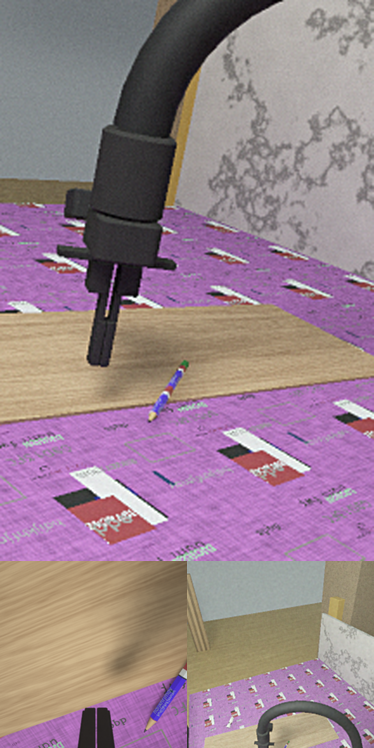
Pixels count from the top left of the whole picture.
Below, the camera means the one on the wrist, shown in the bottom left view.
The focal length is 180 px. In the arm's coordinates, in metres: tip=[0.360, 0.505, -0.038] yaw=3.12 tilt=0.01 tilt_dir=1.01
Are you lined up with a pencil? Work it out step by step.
Pencil: at (185, 672)
Where the gripper would land: (96, 691)
Error right in the picture ~ 0.065 m
Error up in the picture ~ 0.018 m
Picture right, in the arm's axes = (cos(yaw), sin(yaw)) = (cos(3.12), sin(3.12)) = (-1.000, 0.022)
Picture up, in the arm's axes = (-sin(yaw), cos(yaw)) = (-0.022, -1.000)
Move = error right * picture right + error up * picture up = 0.065 * (-1.000, 0.022) + 0.018 * (-0.022, -1.000) = (-0.065, -0.017) m
Target = tip + move = (0.360, 0.505) + (-0.065, -0.017) = (0.295, 0.488) m
Distance to move = sqrt((-0.065)**2 + (-0.017)**2) = 0.067 m
Lined up (within 0.02 m)? 0.067 >= 0.02, so no
